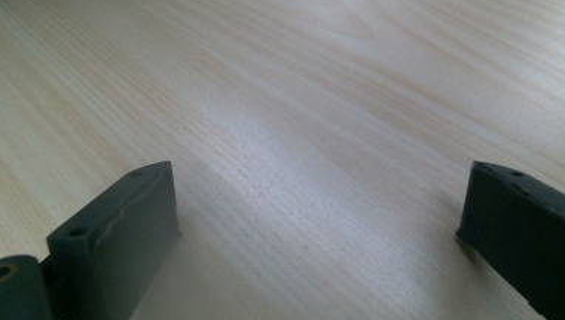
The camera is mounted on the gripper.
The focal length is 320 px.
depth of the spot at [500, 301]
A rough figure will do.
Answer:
Roughly 9 centimetres
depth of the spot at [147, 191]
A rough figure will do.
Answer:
Roughly 7 centimetres
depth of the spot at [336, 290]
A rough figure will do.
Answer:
Roughly 9 centimetres
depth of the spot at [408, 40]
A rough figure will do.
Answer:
Roughly 13 centimetres
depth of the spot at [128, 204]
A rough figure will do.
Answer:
Roughly 7 centimetres
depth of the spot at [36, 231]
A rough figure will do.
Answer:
Roughly 10 centimetres
